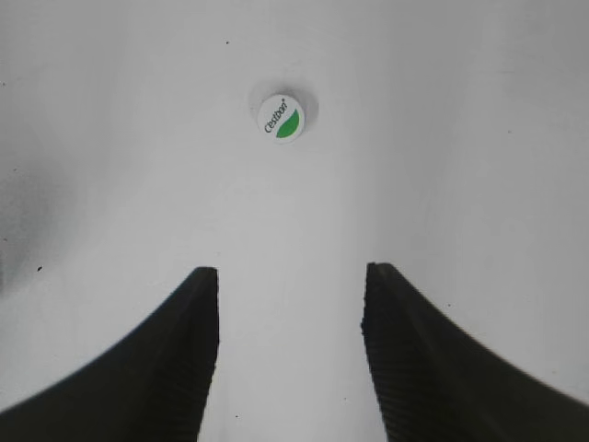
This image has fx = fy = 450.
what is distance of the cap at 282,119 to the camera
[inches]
11.0 inches
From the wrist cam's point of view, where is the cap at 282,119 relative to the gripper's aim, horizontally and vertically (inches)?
left 0.1 inches and up 0.2 inches
